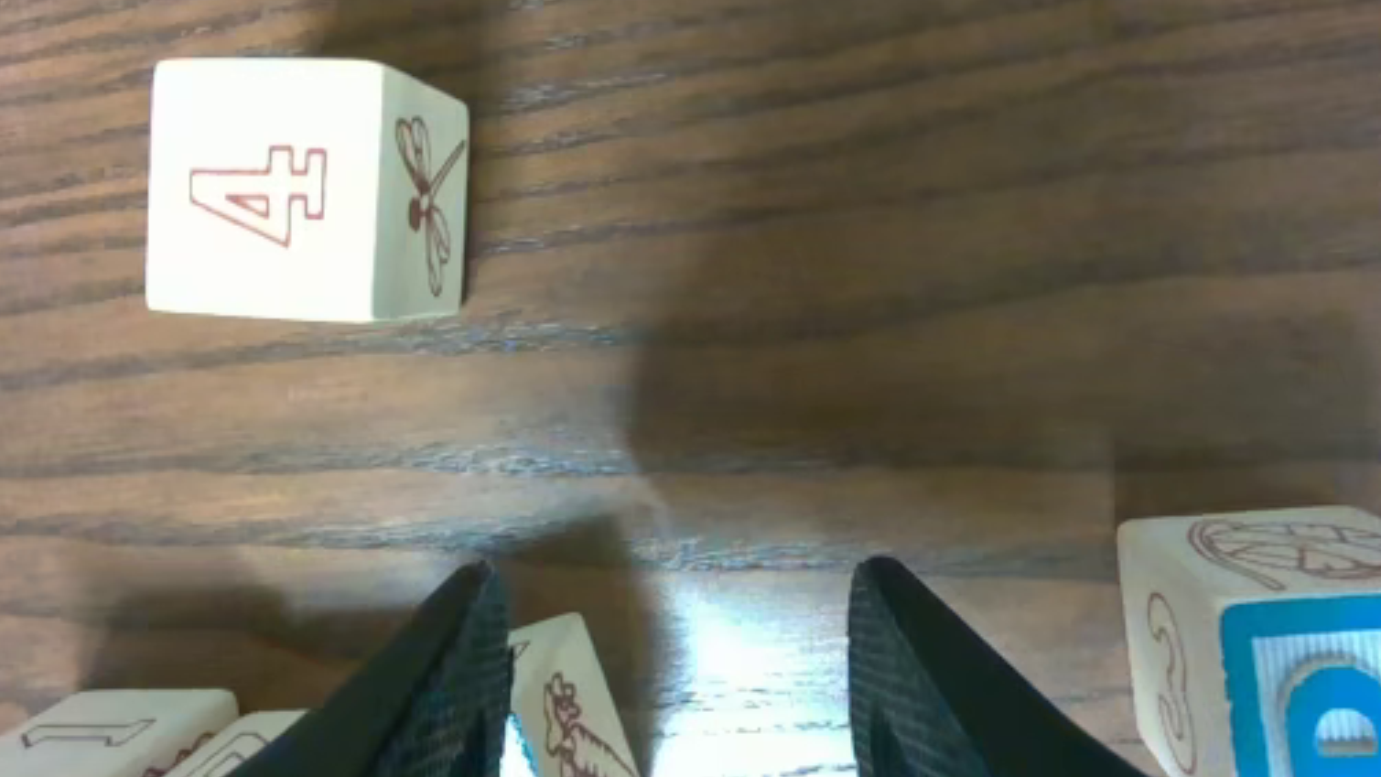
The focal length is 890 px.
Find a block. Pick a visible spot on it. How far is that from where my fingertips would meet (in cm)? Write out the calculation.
Where the fingertips would meet: at (665, 630), depth ≈ 9.5 cm
Block: at (306, 146), depth ≈ 10.3 cm
Ahead = object depth - fingertip depth = 10.3 - 9.5 = 0.8 cm
Right of the fingertips ≈ -4.2 cm
Down from the fingertips ≈ -5.3 cm
Straight-line distance = √(ahead² + right² + down²) = √(0.8² + (-4.2)² + (-5.3)²) = 6.8 cm
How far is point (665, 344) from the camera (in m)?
0.128
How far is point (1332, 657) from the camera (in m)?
0.087
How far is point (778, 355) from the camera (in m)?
0.126
